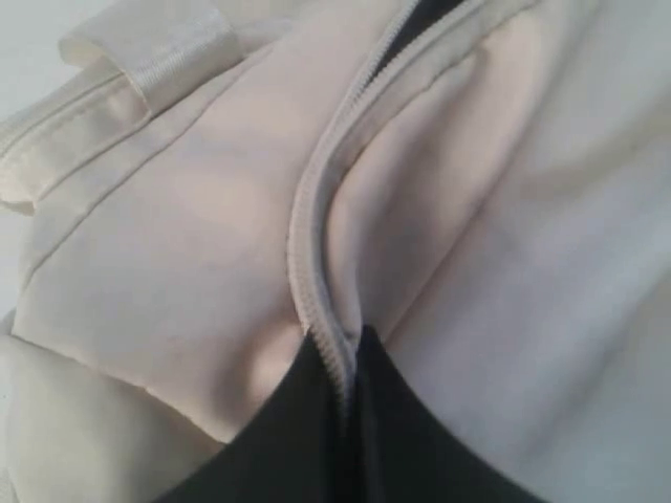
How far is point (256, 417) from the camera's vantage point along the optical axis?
0.081 metres

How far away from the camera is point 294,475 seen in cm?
6.5

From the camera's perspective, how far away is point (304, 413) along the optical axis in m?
0.081

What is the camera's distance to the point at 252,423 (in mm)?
79

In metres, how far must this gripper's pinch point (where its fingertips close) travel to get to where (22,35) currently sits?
0.320

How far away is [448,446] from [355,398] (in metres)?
0.023

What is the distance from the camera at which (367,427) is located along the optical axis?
0.078m

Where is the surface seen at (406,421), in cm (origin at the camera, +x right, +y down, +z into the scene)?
(1.1, 2.9, 7.9)

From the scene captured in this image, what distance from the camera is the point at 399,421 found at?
7.9 cm

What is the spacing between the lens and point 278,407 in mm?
83

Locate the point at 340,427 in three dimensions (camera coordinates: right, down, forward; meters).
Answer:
(0.001, 0.037, 0.095)

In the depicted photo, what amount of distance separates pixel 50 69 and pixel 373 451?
0.332m

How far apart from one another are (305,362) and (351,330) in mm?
18

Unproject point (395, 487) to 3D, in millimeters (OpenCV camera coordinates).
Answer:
(7, 31, 61)

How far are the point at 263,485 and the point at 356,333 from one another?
0.172 feet

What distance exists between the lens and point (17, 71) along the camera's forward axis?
0.316 meters

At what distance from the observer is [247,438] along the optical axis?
7.4 cm
